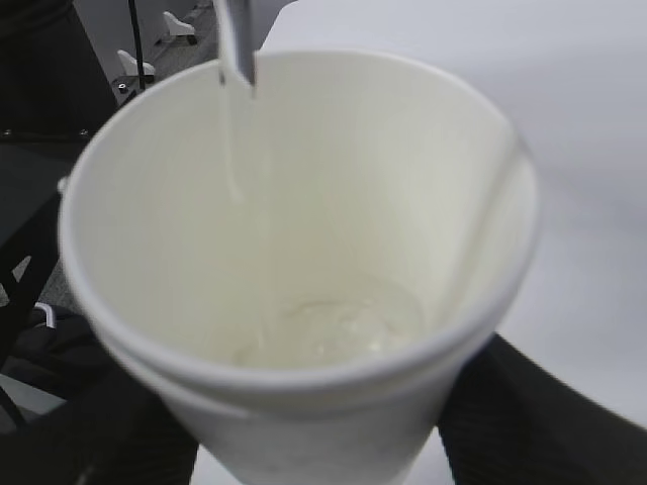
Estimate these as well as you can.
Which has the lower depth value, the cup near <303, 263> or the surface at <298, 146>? The surface at <298, 146>.
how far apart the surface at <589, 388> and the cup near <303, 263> 172 millimetres.
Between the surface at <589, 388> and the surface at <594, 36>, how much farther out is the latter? 265 millimetres.
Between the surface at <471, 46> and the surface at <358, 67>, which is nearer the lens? The surface at <358, 67>.
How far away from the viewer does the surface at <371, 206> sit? 126 millimetres.
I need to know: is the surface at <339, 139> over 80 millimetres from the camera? Yes.
